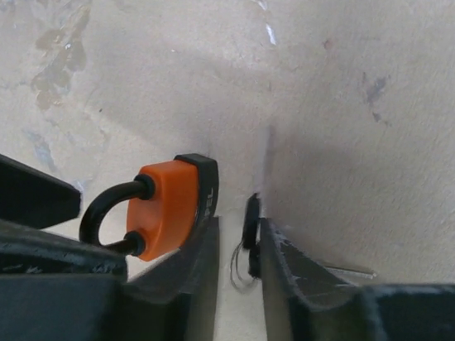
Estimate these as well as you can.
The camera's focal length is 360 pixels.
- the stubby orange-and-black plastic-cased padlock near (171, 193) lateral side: Left
